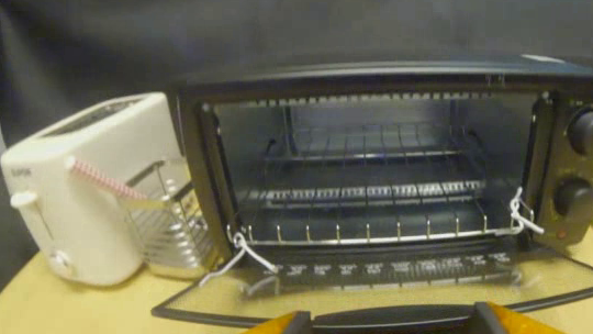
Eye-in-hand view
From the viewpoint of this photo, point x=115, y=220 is three hundred twenty-eight millimetres away.
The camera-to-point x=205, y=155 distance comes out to two hundred eighty-three millimetres.
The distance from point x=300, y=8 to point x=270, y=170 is three hundred three millimetres.
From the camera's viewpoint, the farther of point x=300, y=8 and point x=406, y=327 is point x=300, y=8.
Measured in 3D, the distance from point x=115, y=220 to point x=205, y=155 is one hundred forty-four millimetres.
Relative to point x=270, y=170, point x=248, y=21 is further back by ninety-nine millimetres.
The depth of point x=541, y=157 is two hundred thirty-one millimetres.
